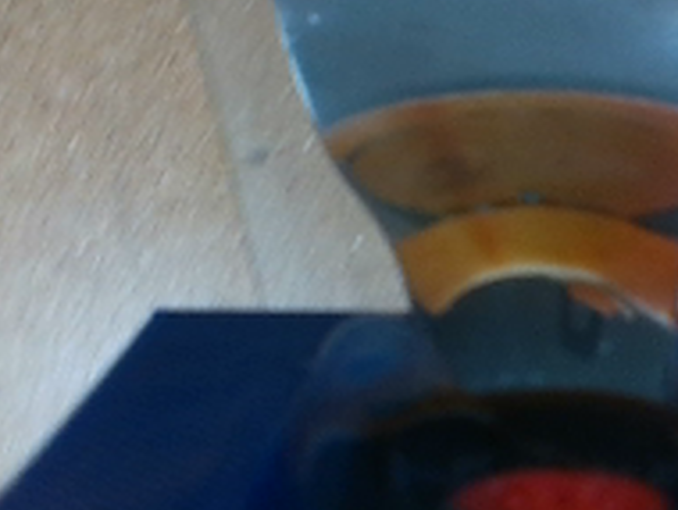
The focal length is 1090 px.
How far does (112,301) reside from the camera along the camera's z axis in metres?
0.327

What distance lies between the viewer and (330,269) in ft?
1.047

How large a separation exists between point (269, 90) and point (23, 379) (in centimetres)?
11.0

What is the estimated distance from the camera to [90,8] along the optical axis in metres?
0.337

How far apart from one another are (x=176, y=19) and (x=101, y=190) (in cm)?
5.6

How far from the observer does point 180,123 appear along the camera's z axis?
0.330 meters

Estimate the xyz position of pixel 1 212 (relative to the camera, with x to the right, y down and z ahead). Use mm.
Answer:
(-99, -13, 334)

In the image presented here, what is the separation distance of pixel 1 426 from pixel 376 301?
0.374 feet

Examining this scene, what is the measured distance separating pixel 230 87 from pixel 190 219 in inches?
1.62

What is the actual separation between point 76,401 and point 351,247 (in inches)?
3.57

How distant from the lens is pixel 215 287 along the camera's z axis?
323 mm

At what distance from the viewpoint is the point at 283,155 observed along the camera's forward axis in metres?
0.324

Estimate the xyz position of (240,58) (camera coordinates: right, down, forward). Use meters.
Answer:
(-0.029, -0.059, 0.328)

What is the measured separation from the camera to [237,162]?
12.82 inches

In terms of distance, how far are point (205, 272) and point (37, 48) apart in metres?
0.086

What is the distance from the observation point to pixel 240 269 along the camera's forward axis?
323 millimetres

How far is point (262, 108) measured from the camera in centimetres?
32.6

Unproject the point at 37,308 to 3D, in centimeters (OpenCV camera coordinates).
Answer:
(-8.8, 1.5, 33.0)
